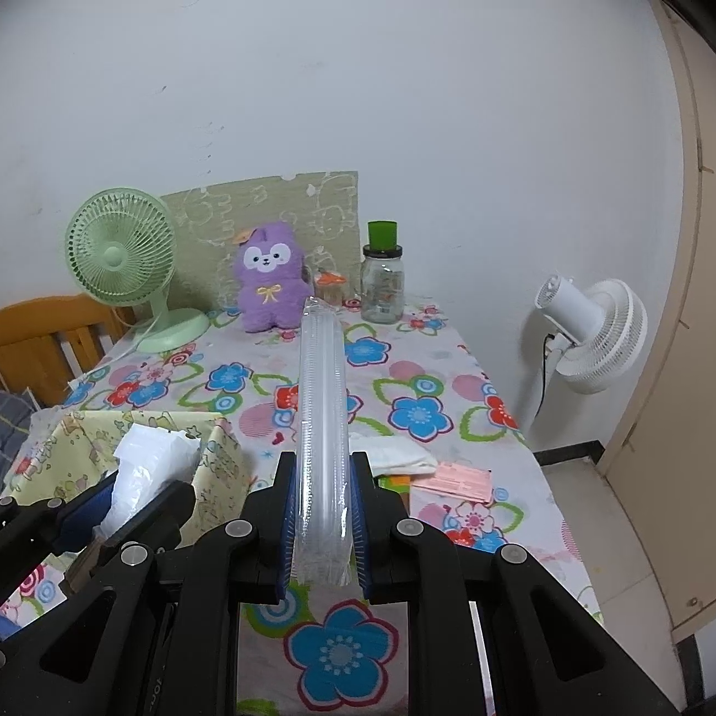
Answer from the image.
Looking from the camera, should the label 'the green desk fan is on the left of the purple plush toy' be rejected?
no

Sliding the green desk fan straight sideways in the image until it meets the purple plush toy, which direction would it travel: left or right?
right

